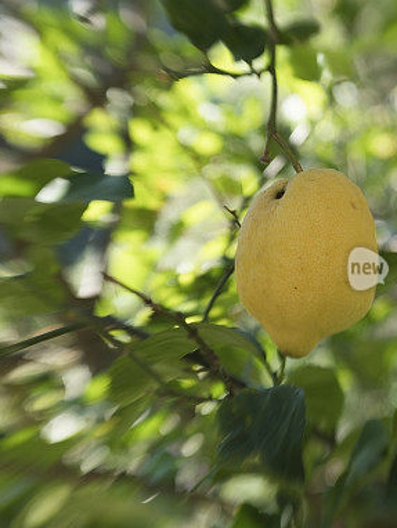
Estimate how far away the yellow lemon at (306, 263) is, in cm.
36.1
